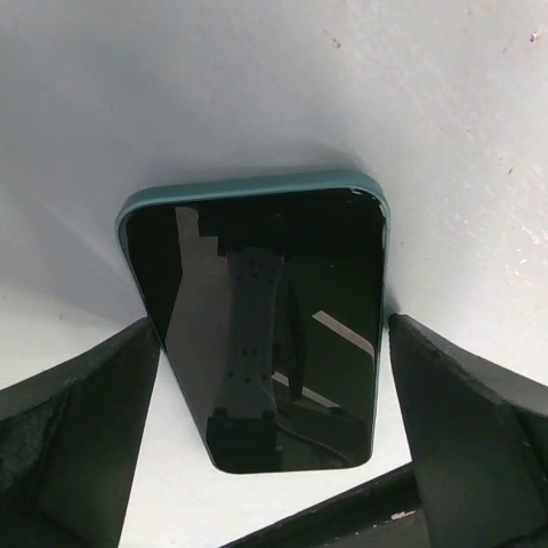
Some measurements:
(1) Distance, please: fingertips to the phone located at (254, 308). Report lengths in cm.
Solution: 1.6 centimetres
